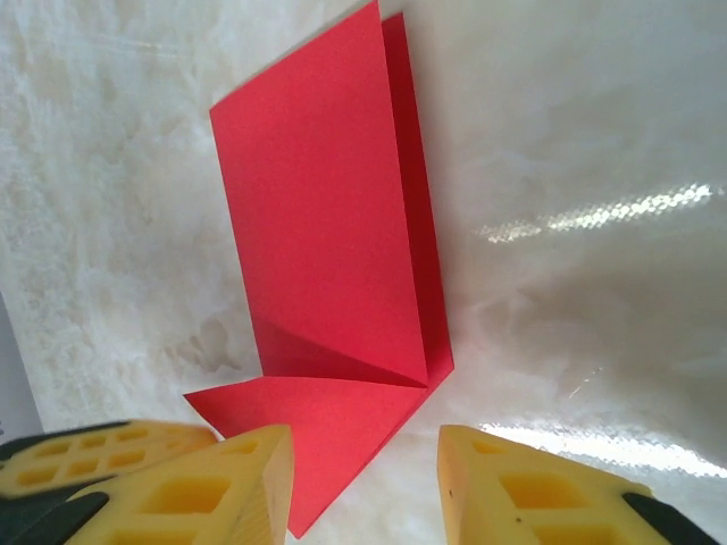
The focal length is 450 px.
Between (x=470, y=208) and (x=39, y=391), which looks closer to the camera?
(x=470, y=208)

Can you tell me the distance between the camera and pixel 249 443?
0.266 feet

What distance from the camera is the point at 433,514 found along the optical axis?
0.144 meters

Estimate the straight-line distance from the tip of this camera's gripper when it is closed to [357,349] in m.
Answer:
0.054

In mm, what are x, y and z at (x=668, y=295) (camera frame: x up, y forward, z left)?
(-4, 89, -61)

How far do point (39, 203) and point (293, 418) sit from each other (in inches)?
12.67

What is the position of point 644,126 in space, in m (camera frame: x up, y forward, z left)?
(0.029, 0.086, -0.055)

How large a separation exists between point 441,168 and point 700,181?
0.056 meters

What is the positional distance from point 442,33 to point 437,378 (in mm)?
91

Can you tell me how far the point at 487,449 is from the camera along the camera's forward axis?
7.8cm

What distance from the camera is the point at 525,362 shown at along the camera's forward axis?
11.2cm

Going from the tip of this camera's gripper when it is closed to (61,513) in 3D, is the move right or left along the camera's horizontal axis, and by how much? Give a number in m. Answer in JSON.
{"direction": "left", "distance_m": 0.041}

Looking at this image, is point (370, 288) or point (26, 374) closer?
point (370, 288)

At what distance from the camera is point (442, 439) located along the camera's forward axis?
8.7cm

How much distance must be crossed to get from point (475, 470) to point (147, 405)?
11.08 inches

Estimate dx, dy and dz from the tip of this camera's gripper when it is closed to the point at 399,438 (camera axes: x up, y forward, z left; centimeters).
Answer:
(-1.8, 5.3, -1.1)

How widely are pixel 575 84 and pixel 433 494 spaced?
0.401 feet

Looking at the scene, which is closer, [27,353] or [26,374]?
[27,353]

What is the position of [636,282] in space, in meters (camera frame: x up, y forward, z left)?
(-0.001, 0.092, -0.057)

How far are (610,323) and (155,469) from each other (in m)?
0.094

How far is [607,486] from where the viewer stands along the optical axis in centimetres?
6.5

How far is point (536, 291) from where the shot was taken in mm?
107

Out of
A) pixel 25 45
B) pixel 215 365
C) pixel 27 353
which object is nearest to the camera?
pixel 215 365

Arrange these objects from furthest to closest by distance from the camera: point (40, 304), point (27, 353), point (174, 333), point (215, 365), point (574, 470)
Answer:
point (27, 353)
point (40, 304)
point (174, 333)
point (215, 365)
point (574, 470)

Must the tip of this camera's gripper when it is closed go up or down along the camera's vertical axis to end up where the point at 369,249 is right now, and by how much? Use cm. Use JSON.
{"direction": "up", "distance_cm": 4.4}

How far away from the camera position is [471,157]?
110 mm

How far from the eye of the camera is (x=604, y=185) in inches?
3.64
